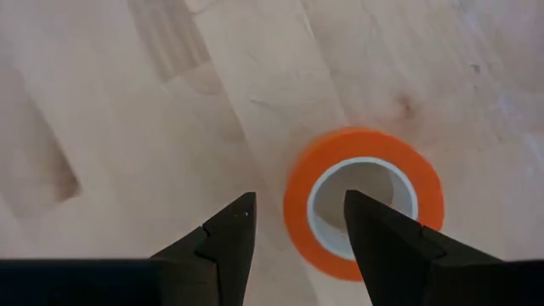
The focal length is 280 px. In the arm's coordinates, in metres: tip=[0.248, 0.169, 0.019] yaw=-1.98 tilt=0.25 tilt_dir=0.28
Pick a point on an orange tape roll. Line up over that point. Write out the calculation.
Orange tape roll: at (302, 200)
Where the gripper would land: (299, 201)
Offset right in the image ≈ 0.001 m
Offset up in the image ≈ 0.002 m
Image right, in the arm's axes = (cos(yaw), sin(yaw)) = (cos(-1.98), sin(-1.98)) = (-0.398, -0.917)
Image up, in the arm's axes = (-sin(yaw), cos(yaw)) = (0.917, -0.398)
Move = offset right × image right + offset up × image up = 0.001 × (-0.398, -0.917) + 0.002 × (0.917, -0.398) = (0.001, -0.002) m
Goal = tip + move = (0.248, 0.169) + (0.001, -0.002) = (0.249, 0.167) m
Length of the move = √(0.001² + (-0.002)²) = 0.002 m
Lined up to begin with (within 0.02 m)? 0.002 < 0.02, so yes
